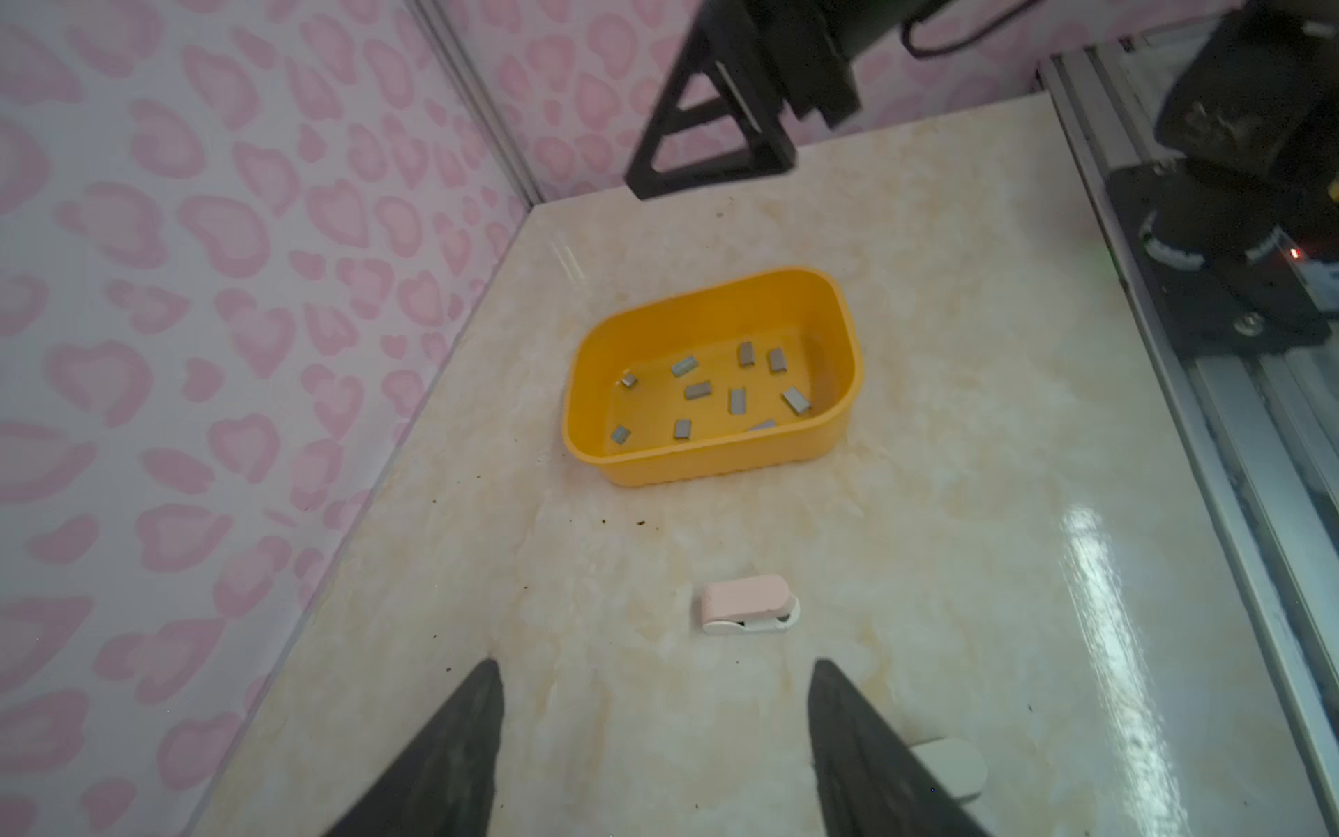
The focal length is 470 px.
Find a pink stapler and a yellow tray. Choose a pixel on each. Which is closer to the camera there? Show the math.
Pink stapler: pixel (750, 605), depth ≈ 31.9 cm
Yellow tray: pixel (783, 306), depth ≈ 43.8 cm
Comparison: 31.9 < 43.8
Answer: pink stapler
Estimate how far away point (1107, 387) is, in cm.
33.3
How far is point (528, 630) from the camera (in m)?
0.39
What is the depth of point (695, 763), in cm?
29.7
